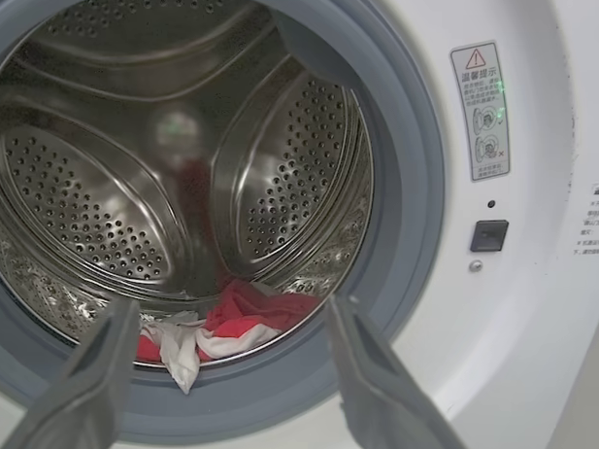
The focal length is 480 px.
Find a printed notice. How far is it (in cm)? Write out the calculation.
Position in the image: (476, 62)
Edge pixels: (473, 45), (496, 175)
Size in pixels = sqrt((496 - 473)^2 + (175 - 45)^2) = 132 px
Physical size: about 8.2 cm
Depth = focal length * physical size / size in pixels = 480 * 8.2 / 132 = 29.8 cm
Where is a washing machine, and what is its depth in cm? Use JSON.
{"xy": [10, 186], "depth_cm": 66.7}
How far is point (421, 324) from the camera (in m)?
0.359
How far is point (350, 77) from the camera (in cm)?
30.7
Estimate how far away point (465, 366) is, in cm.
37.0
